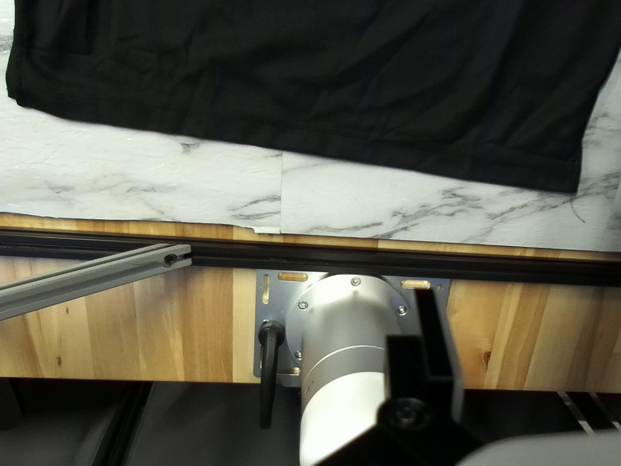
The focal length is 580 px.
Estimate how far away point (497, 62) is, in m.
0.467
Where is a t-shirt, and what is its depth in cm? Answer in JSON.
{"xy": [441, 87], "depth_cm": 47.4}
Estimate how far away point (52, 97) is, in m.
0.451
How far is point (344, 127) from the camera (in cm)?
48.3
